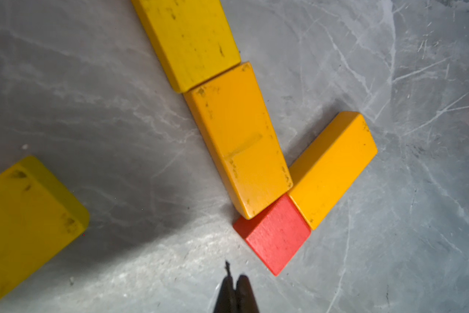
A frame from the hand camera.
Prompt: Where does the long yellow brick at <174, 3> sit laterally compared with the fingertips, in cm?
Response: Estimate: 2.3 cm left.

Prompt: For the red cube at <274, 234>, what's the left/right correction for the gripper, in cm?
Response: That's 1.8 cm right.

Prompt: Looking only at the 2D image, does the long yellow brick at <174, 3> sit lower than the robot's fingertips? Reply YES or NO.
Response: NO.

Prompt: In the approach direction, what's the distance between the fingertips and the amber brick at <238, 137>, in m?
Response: 0.037 m along the approach axis.

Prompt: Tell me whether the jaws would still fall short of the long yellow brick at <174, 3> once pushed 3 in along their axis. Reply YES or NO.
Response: NO

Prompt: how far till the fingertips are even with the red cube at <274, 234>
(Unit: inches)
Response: Around 1.2 in forward.

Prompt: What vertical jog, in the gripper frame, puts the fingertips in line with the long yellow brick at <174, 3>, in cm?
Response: You'd move 9.1 cm up.

